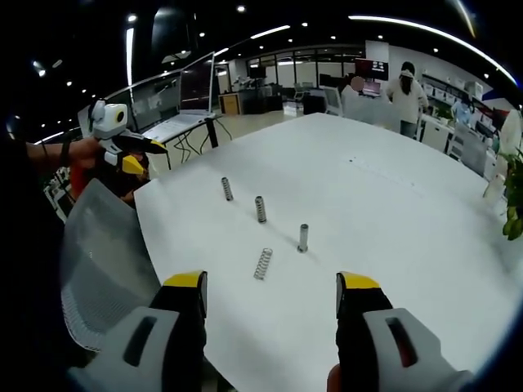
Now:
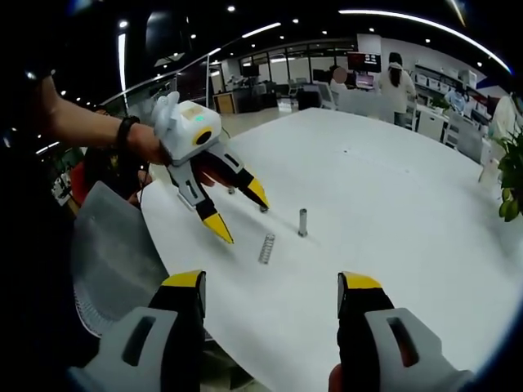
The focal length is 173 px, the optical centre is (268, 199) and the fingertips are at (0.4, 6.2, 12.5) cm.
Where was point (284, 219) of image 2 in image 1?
[284, 232]
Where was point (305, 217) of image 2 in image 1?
[306, 233]
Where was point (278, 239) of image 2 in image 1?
[275, 254]
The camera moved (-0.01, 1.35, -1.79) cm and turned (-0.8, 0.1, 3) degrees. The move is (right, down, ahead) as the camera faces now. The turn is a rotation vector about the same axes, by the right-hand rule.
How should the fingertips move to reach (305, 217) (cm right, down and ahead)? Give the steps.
Same point in image 1: (306, 233)
Lens distortion: small
Without the rotation = (306, 233) rotated by (0.8, -0.1, -3) degrees = (307, 228)
Shift in y = 228 − 217 = 11 px
Pixels from centre = 228 − 199 = 29 px
Depth = (focal length × move down − pixels from centre × move ahead) ÷ shift = (173 × 1.35 − 29 × (-1.79)) ÷ 11 = (233.55 − (-51.91)) ÷ 11 = 285.46 ÷ 11 = 26.0 cm
Right of the camera ≈ 5.7 cm
Down from the camera ≈ 2.8 cm
From the fingertips = (right, down, depth) − fingertips = (5.7, 2.8, 26.0) − (0.4, 6.2, 12.5) = (5.3, -3.4, 13.5) cm
Between the fingers? no
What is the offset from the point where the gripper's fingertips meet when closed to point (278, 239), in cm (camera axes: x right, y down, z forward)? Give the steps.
Same point in image 1: (275, 254)
Lens distortion: too large to triangulate
Estimated depth ≈ 29.9 cm
Right of the camera ≈ 1.8 cm
Down from the camera ≈ 7.1 cm
From the fingertips = (right, down, depth) − fingertips = (1.8, 7.1, 29.9) − (0.4, 6.2, 12.5) = (1.4, 0.9, 17.4) cm
Between the fingers? no
